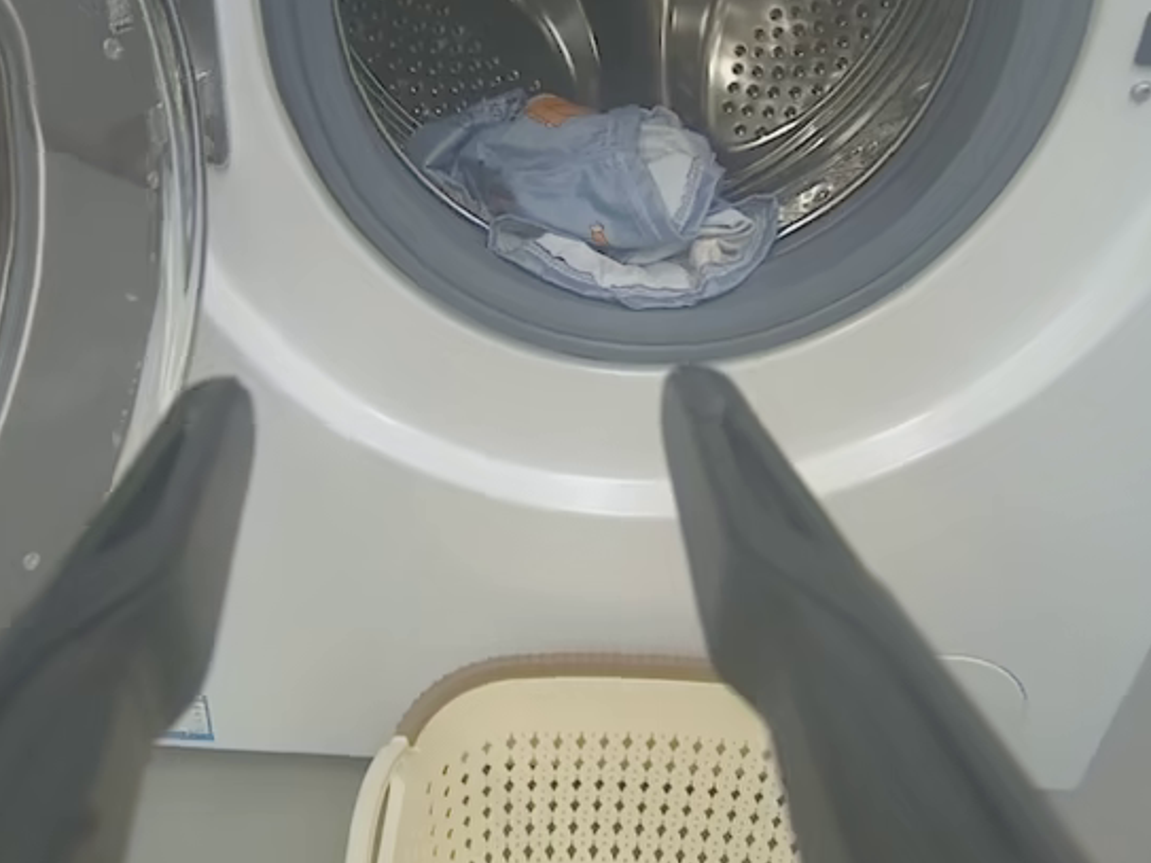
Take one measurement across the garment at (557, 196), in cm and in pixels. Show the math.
Physical size ≈ 18.3 cm
Opposite edges: (435, 182), (774, 223)
Apparent size = sqrt((774 - 435)^2 + (223 - 182)^2) = 341 px
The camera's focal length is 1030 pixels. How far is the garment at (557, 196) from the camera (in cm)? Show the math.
Distance from the camera = focal length * physical size / apparent size = 1030 * 18.3 / 341 = 55.3 cm
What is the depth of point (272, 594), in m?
0.564
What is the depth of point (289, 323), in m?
0.501
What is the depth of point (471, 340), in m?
0.507
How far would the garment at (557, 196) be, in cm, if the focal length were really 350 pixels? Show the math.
Distance from the camera = focal length * physical size / apparent size = 350 * 18.3 / 341 = 18.8 cm
